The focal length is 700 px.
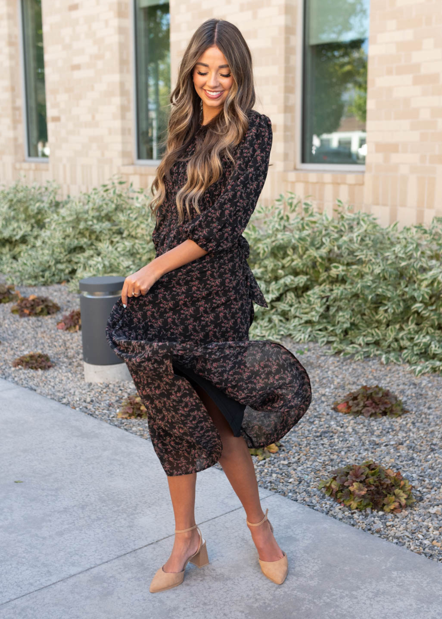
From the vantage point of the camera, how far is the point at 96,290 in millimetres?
4742

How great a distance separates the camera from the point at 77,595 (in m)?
2.46

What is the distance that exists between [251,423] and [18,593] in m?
1.02

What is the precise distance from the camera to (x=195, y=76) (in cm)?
231

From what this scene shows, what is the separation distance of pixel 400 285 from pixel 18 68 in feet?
28.4

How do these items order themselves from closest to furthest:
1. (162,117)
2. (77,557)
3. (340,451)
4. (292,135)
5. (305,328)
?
1. (77,557)
2. (340,451)
3. (305,328)
4. (292,135)
5. (162,117)

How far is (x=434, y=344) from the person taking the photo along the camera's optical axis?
4992 mm

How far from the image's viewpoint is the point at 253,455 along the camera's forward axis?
3.63 metres

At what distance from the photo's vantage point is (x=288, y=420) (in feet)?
8.21

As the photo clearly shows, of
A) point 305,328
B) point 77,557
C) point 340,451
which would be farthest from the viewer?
point 305,328

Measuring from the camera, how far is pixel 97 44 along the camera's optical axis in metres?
9.39

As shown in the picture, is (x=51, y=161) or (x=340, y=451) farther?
(x=51, y=161)

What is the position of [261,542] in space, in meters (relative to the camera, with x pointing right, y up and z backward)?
(0.15, -0.85, -2.55)

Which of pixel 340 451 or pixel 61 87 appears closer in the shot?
pixel 340 451

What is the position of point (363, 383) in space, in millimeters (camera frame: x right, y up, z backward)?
(969, -505, -4773)

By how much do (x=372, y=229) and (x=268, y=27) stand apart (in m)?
2.66

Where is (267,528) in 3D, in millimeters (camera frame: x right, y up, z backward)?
(171, -804, -2574)

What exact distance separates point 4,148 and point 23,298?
5403 mm

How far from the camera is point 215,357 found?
2268 mm

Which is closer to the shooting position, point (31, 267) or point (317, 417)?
point (317, 417)

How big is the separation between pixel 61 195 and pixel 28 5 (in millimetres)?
3388

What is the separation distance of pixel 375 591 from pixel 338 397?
211 cm

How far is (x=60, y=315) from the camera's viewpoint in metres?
6.97
